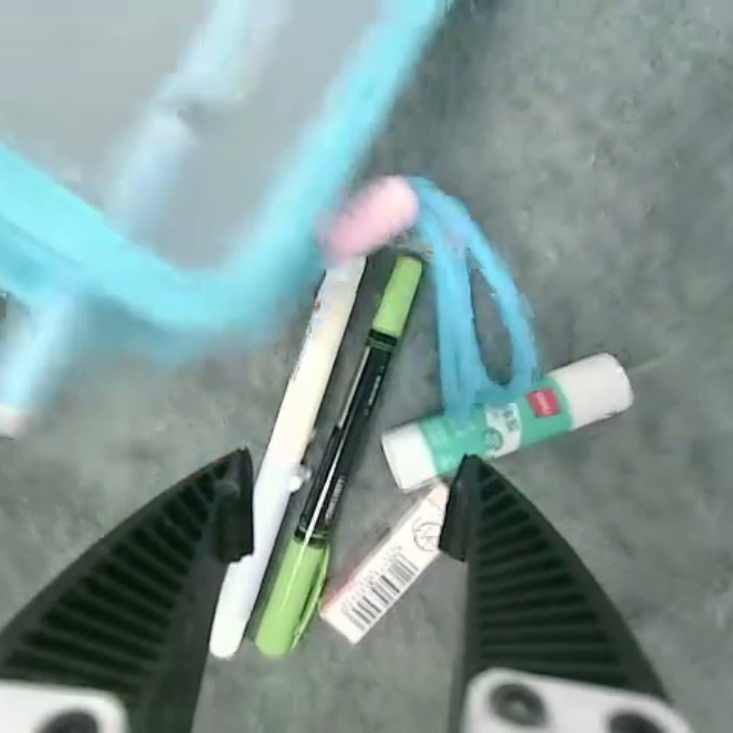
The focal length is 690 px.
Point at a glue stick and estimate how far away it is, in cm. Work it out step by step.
Pixel: (504, 422)
Edges: (389, 465), (628, 376)
Apparent size = sqrt((628 - 389)^2 + (465 - 376)^2) = 255 px
True size: about 8.7 cm
Depth = focal length * true size / apparent size = 690 * 8.7 / 255 = 23.5 cm
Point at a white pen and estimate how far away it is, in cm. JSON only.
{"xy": [287, 458], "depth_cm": 23.0}
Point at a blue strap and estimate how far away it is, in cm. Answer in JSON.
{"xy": [471, 313], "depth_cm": 23.6}
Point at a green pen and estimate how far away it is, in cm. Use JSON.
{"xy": [350, 458], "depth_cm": 23.5}
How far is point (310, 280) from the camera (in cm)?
23.2
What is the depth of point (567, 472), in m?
0.246
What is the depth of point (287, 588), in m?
0.235
